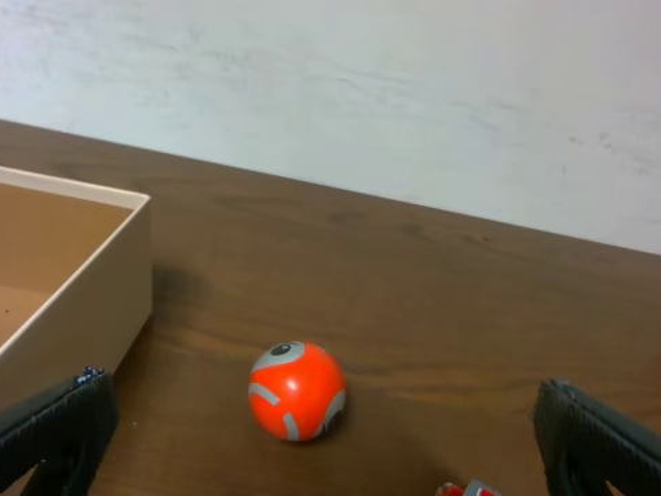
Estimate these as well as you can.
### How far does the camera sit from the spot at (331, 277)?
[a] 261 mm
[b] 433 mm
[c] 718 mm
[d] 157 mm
b

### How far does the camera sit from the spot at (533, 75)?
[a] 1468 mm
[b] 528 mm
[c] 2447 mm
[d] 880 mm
b

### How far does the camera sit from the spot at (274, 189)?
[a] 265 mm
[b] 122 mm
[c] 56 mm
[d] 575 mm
d

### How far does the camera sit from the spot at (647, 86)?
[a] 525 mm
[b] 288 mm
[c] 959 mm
a

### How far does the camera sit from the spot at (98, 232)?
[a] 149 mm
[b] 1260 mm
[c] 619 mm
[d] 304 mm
d

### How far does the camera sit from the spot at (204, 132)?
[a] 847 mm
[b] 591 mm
b

